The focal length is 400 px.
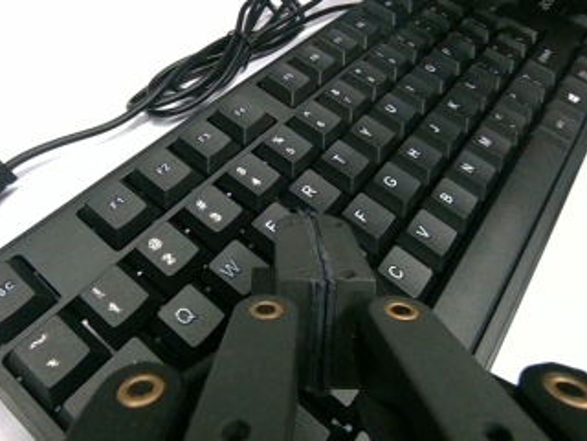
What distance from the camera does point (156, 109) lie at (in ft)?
0.533

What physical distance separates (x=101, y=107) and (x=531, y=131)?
0.615ft

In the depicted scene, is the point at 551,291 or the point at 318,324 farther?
the point at 551,291

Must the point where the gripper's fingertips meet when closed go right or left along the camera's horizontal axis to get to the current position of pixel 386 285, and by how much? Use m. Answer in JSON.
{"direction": "right", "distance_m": 0.024}

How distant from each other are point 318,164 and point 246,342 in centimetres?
9.3

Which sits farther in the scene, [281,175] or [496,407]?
[281,175]

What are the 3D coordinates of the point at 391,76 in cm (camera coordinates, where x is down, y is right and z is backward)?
(-6.4, 4.3, -17.8)

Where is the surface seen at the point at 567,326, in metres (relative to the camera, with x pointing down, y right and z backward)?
(0.037, 0.097, -0.145)

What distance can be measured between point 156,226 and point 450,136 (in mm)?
117

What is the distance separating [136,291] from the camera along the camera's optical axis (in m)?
0.105

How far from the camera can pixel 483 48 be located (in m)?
0.206

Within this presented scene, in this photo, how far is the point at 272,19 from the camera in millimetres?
210

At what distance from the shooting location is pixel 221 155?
0.447ft

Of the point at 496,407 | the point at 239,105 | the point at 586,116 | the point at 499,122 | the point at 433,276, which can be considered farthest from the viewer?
the point at 586,116

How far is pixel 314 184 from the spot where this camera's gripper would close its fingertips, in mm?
29

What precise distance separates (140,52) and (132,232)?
11.8 centimetres

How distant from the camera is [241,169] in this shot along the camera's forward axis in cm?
13.3

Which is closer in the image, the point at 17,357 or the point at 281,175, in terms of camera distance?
the point at 17,357

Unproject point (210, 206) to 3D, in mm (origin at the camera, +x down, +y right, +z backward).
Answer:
(-4, -26, -123)

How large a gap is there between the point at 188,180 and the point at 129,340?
53mm

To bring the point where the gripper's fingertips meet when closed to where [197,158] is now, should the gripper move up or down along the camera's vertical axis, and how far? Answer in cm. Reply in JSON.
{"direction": "up", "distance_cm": 2.8}

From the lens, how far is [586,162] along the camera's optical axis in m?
0.196

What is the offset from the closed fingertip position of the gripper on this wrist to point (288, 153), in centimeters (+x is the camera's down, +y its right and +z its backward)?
(-3.1, -0.6, -2.6)

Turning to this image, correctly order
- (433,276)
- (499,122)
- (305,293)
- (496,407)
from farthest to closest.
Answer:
(499,122) > (433,276) > (305,293) > (496,407)

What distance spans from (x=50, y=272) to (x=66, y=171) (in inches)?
2.20

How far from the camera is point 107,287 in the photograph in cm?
10.4

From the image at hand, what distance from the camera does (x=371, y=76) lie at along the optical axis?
172 mm
